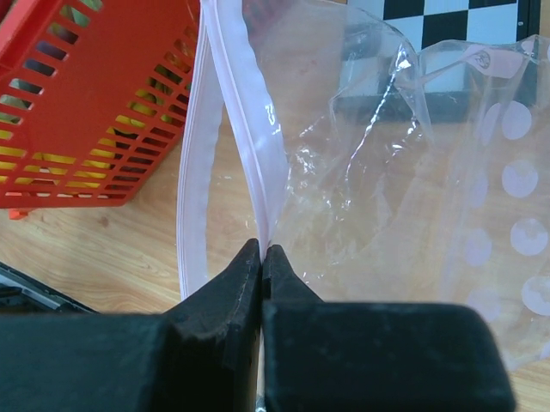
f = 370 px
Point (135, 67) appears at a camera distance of 33.0cm.
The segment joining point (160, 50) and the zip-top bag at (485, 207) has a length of 32.0cm.
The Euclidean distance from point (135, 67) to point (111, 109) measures 4.7cm.
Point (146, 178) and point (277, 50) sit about 23.2cm from each other.
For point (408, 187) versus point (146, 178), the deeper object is point (146, 178).
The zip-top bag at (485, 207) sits 31.3cm from the camera.
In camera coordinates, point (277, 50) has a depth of 35.7cm.
